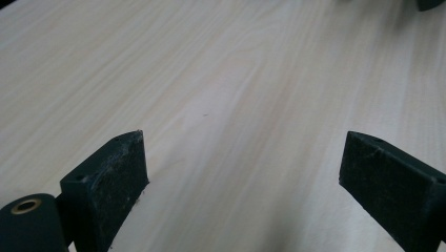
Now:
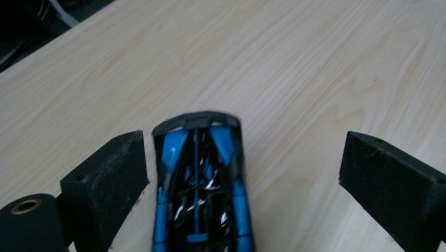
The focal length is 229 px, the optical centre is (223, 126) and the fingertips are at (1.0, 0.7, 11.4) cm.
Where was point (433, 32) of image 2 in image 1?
[270, 53]
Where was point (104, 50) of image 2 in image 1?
out of view
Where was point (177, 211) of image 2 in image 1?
out of view
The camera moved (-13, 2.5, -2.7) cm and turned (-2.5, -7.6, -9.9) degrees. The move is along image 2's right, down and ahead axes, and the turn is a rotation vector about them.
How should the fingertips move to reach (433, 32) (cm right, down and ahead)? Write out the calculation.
Match in image 1: (270, 53)
Lens distortion: small
Without the rotation = (270, 53) rotated by (2.5, 7.6, 9.9) degrees = (317, 51)
Disparity in x = 317 − 433 = -116 px
Pixels from centre = 317 − 223 = 94 px
Depth = (focal length × move right − pixels from centre × move ahead) ÷ disparity = (229 × (-13) − 94 × (-2.7)) ÷ (-116) = (-2977 − (-253.8)) ÷ (-116) = -2723.2 ÷ (-116) = 23.5 cm
Right of the camera ≈ 21.8 cm
Down from the camera ≈ -9.8 cm
From the fingertips = (right, down, depth) − fingertips = (21.8, -9.8, 23.5) − (1.0, 0.7, 11.4) = (20.8, -10.5, 12.1) cm
Would closing now pinch that exact spot? no
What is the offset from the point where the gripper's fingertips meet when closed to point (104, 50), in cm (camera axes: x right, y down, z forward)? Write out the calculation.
Match in image 1: out of view, so can't triangulate
Estimated depth ≈ 28.9 cm
Right of the camera = (x − centre x) × depth ÷ focal length = (104 − 223) × 28.9 ÷ 229 = -15.0 cm
Down from the camera = (y − centre y) × depth ÷ focal length = (50 − 126) × 28.9 ÷ 229 = -9.6 cm
From the fingertips = (right, down, depth) − fingertips = (-15.0, -9.6, 28.9) − (1.0, 0.7, 11.4) = (-16.0, -10.3, 17.5) cm
Would closing now pinch that exact spot? no
